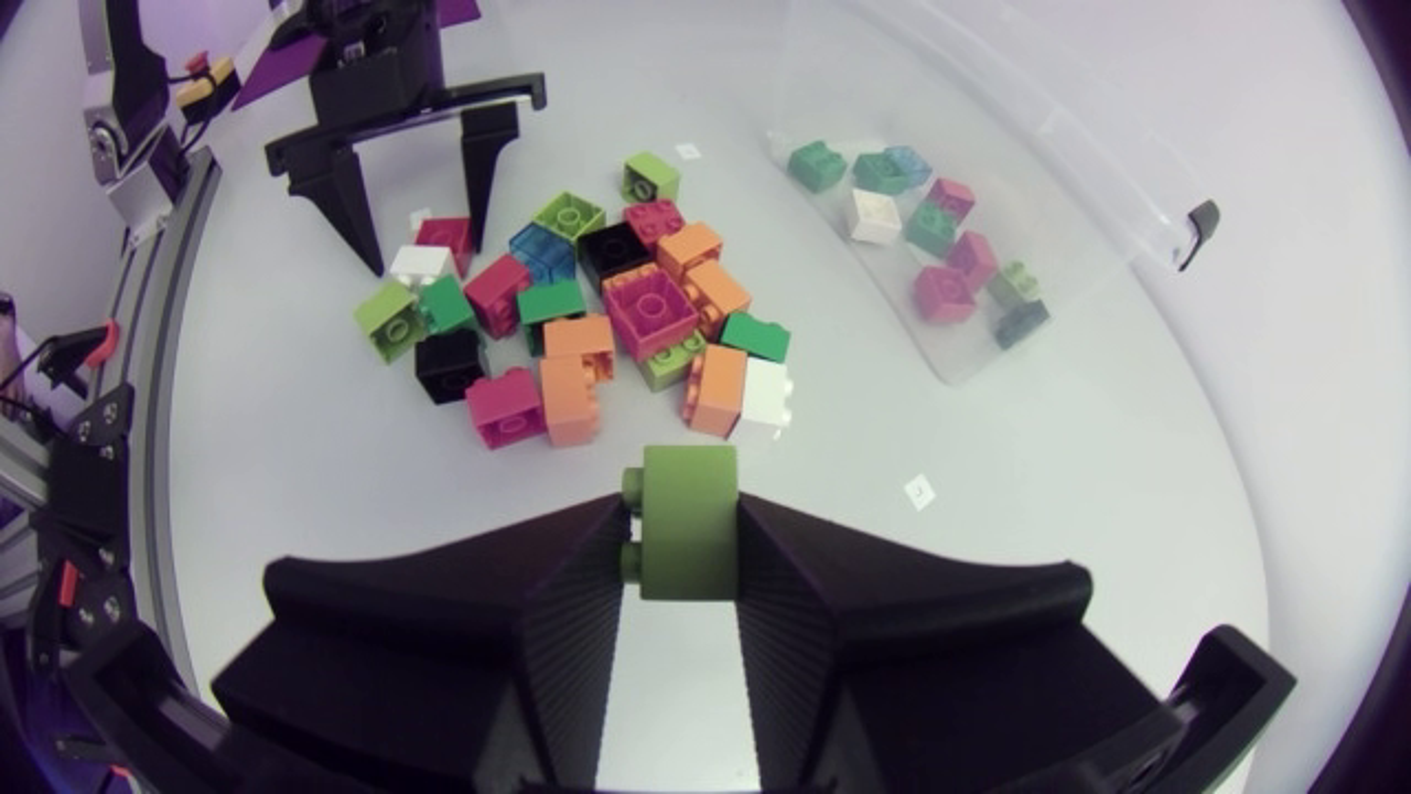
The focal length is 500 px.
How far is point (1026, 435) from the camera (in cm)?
26.8
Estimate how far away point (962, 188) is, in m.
0.207
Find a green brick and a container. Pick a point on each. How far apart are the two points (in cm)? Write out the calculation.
Green brick: at (686, 497), depth ~ 9.5 cm
Container: at (1057, 243), depth ~ 16.6 cm
Gap across the image ~ 17.7 cm
Depth gap = 16.6 - 9.5 = 7.1 cm
Straight-line distance = sqrt(gap across the image**2 + depth gap**2) = sqrt(17.7**2 + 7.1**2) = 19.1 cm
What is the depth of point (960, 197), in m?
0.210
